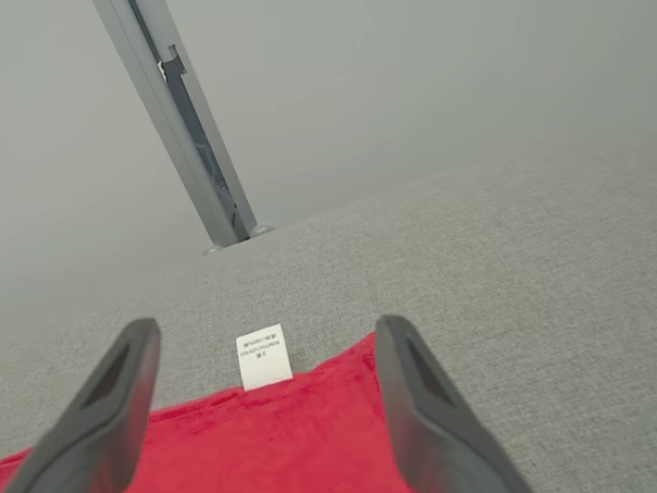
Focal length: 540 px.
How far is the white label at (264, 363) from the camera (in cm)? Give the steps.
True span ≈ 2.8 cm
Edge pixels: (256, 331), (269, 383)
Apparent span = √((269 - 256)² + (383 - 331)²) = 54 px
Depth = focal length × true span / apparent span = 540 × 2.8 / 54 = 28.0 cm
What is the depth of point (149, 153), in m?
0.687
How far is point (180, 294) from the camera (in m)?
0.403
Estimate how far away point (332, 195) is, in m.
0.727
